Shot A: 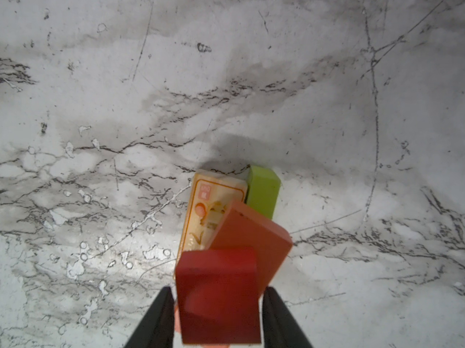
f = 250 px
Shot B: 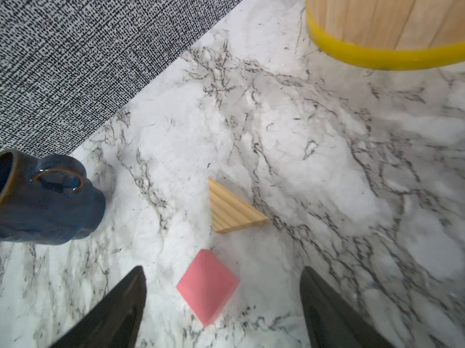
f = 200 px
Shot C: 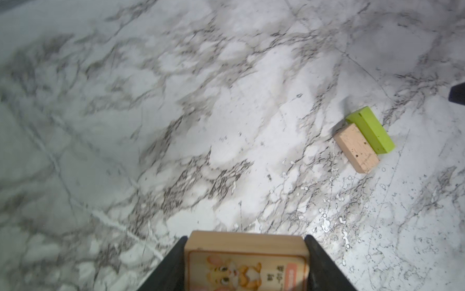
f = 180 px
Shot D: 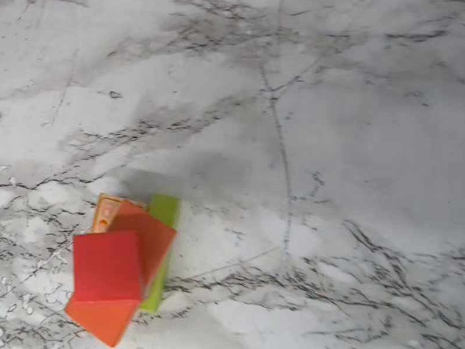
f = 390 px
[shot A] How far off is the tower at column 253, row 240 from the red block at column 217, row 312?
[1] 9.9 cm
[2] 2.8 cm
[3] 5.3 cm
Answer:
2
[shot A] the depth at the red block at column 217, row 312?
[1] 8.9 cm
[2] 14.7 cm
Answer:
1
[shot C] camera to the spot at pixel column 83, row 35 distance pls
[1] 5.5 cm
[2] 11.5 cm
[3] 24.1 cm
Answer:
3
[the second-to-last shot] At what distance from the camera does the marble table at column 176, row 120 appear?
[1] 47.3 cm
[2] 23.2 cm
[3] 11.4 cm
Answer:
2
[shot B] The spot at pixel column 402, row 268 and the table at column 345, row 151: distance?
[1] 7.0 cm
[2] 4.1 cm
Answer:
1
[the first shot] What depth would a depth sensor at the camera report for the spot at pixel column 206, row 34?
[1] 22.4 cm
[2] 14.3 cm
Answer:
2
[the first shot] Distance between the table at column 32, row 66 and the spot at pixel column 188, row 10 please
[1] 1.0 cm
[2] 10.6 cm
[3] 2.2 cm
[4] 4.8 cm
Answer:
2
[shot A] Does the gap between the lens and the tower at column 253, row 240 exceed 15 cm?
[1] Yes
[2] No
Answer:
2
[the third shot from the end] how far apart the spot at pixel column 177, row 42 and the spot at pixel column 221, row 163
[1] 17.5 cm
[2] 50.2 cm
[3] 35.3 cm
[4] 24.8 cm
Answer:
4
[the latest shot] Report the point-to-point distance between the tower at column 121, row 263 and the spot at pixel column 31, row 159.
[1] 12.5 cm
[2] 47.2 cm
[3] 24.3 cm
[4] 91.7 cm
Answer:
1
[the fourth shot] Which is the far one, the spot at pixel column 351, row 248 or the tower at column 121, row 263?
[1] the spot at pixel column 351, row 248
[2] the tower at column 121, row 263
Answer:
1
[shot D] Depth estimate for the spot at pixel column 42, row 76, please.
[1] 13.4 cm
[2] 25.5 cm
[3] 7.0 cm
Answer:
2
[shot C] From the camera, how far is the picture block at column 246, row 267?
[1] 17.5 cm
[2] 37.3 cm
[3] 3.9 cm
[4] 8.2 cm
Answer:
4
